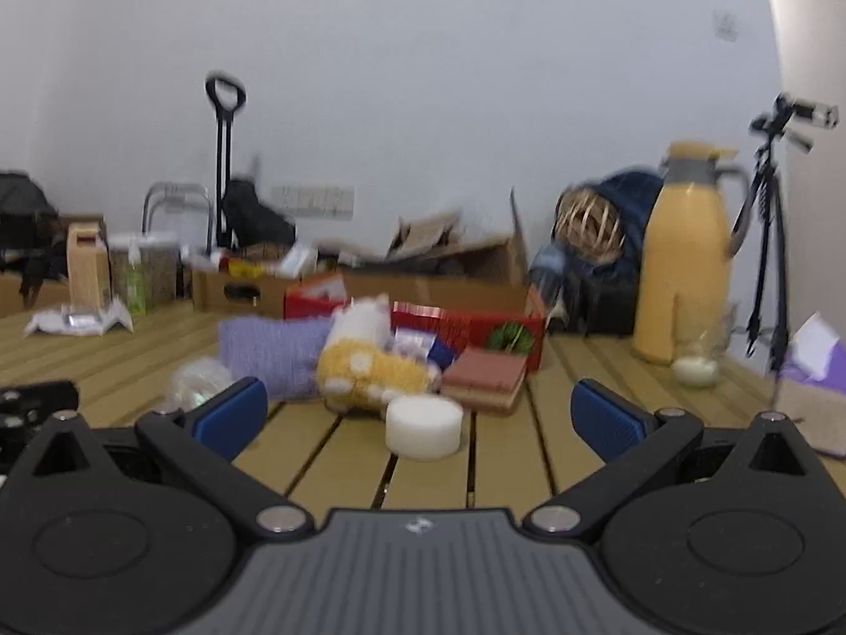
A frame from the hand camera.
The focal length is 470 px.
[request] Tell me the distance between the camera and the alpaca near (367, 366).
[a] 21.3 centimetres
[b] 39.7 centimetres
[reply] b
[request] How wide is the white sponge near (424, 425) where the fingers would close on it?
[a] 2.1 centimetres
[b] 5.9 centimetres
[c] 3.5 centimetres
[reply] b
